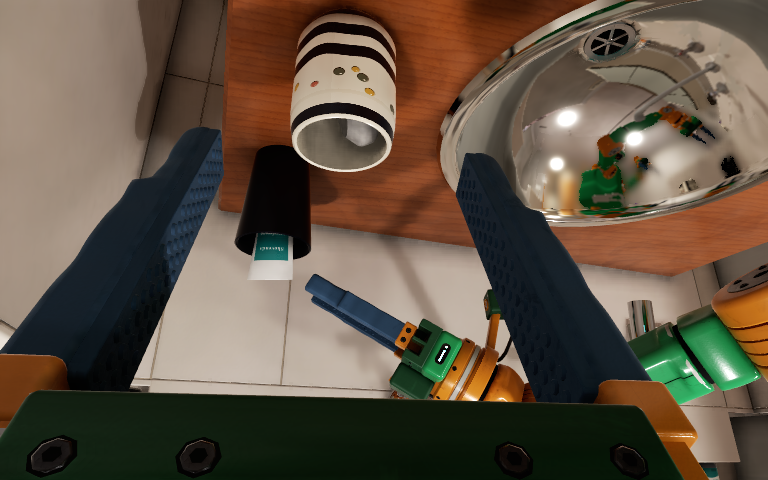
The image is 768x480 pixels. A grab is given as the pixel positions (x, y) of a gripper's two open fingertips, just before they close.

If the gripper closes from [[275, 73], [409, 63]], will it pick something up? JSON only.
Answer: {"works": false, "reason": "slips"}

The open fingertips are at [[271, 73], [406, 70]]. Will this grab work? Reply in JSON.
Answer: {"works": false, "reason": "slips"}

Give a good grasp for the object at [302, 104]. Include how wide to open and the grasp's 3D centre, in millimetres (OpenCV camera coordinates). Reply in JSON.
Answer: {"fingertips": [[281, 106], [404, 116]], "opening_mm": 90, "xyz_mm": [-30, -94, 356]}

